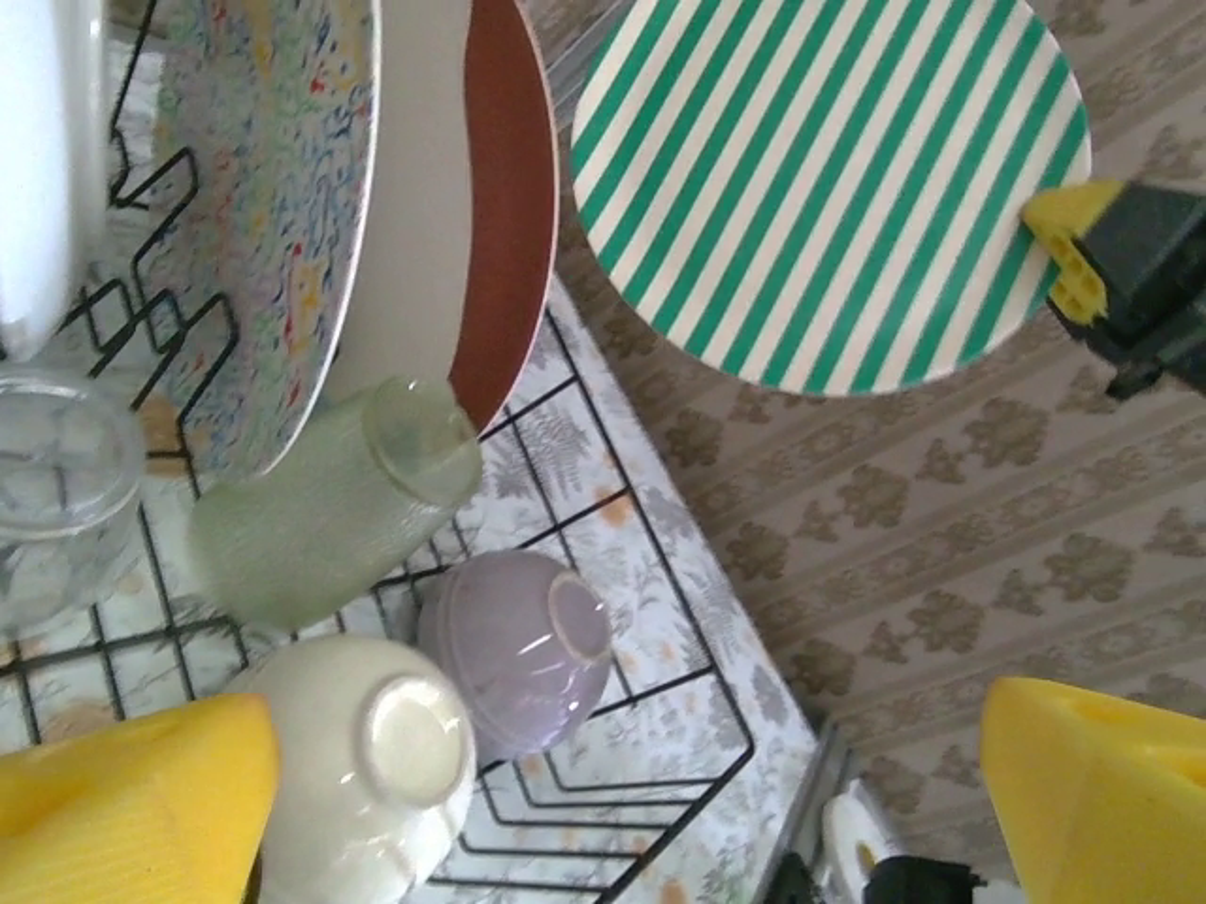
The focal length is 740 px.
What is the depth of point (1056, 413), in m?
0.646
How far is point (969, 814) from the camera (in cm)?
73.9
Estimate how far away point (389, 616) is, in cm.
40.5
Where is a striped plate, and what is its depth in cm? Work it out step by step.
Location: (805, 174)
Opposite edges: (577, 197), (1027, 197)
Apparent size = 1027 − 577 = 450 px
True size ≈ 21.8 cm
Depth = focal length × true size / apparent size = 740 × 21.8 / 450 = 35.8 cm
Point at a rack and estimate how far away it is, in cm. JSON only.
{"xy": [568, 827], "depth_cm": 43.3}
